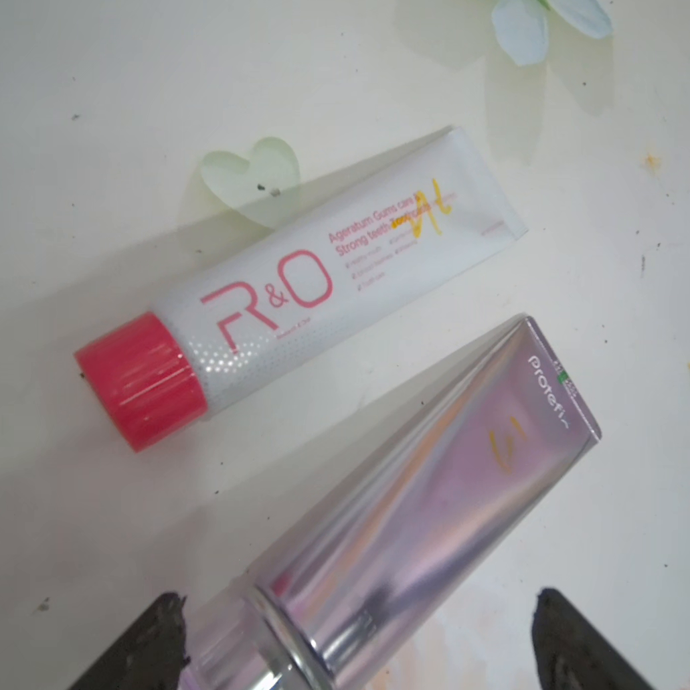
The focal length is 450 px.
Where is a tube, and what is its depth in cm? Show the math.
Pixel: (367, 604)
Edge pixels: (329, 496), (439, 603)
Apparent size = sqrt((439 - 329)^2 + (603 - 496)^2) = 153 px
True size: about 4.5 cm
Distance from the camera = focal length * true size / apparent size = 450 * 4.5 / 153 = 13.2 cm
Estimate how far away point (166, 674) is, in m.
0.086
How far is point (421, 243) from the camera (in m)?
0.150
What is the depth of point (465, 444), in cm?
14.7
